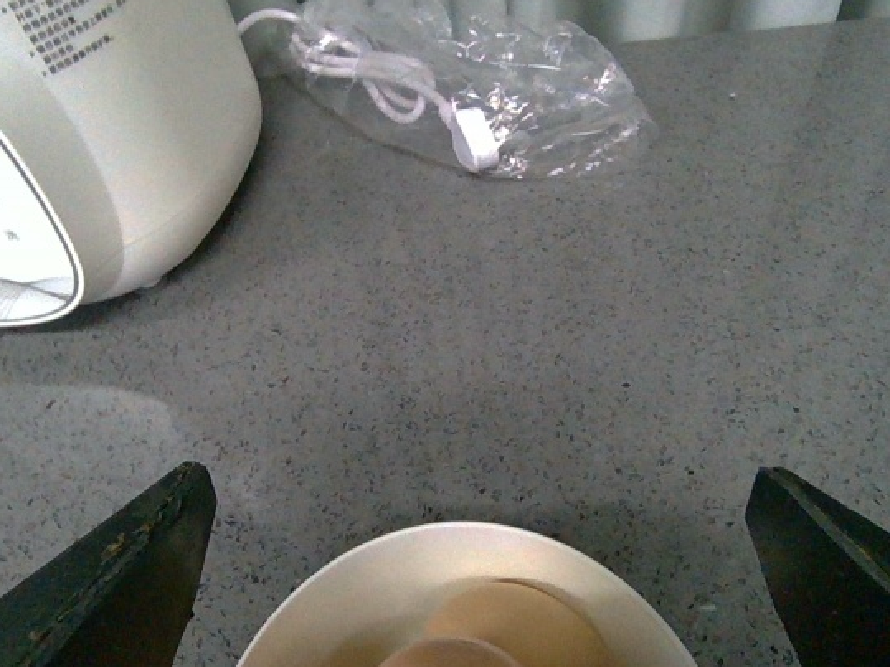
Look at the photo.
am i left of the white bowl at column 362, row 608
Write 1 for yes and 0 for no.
0

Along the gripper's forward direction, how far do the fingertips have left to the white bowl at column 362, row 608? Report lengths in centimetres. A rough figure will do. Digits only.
4

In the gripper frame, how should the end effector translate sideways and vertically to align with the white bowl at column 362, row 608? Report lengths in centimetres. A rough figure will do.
left: 2; down: 8

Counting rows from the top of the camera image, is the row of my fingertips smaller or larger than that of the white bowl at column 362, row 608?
smaller

